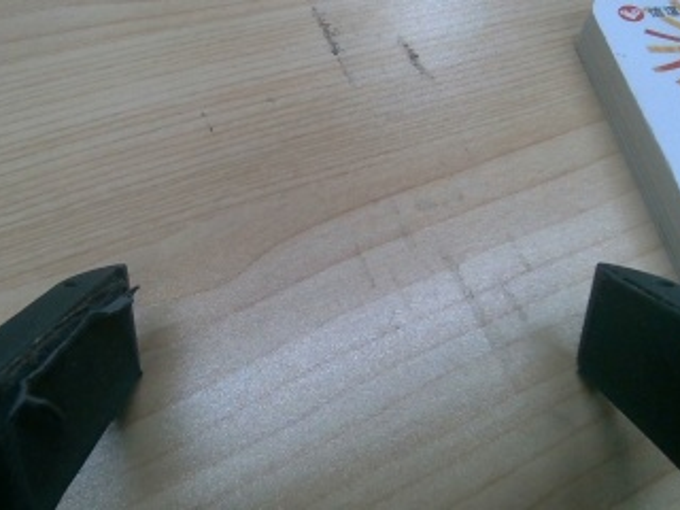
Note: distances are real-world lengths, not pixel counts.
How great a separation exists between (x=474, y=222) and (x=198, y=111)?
8.0 cm

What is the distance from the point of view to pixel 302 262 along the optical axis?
107mm

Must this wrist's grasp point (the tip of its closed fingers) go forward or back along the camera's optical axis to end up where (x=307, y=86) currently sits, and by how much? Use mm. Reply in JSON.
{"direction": "forward", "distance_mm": 18}

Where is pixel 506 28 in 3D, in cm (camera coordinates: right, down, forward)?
(5.1, -7.0, 14.6)

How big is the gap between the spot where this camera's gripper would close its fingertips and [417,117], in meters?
0.051

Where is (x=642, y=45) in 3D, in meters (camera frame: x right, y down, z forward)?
(0.080, -0.056, 0.128)

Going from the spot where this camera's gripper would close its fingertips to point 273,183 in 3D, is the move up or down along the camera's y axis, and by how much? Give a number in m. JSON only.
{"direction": "up", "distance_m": 0.026}

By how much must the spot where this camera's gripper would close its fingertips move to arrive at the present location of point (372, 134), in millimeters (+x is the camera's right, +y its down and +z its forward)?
(7, -40, 11)

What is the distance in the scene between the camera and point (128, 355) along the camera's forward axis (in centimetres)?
8.1

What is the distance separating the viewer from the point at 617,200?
11.9 centimetres

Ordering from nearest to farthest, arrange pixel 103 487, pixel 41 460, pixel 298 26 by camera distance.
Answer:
pixel 41 460, pixel 103 487, pixel 298 26

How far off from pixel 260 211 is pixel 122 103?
5.5cm

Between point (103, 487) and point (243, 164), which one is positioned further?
point (243, 164)

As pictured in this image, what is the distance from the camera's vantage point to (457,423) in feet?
0.306

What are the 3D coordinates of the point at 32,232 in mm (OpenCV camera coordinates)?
(-75, -5, 107)

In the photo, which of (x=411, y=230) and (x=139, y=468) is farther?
(x=411, y=230)

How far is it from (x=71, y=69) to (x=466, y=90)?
116 millimetres

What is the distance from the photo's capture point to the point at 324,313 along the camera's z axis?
0.334ft

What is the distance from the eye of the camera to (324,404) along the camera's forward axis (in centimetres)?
9.3

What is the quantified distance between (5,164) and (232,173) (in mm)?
61

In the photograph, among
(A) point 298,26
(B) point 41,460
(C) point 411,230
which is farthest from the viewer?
(A) point 298,26

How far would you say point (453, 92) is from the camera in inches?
5.24

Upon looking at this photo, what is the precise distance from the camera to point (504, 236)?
0.370ft

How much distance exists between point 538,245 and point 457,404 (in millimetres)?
43

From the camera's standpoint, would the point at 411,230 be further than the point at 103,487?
Yes

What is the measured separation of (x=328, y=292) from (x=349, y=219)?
0.064 ft

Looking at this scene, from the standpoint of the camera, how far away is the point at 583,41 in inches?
5.48
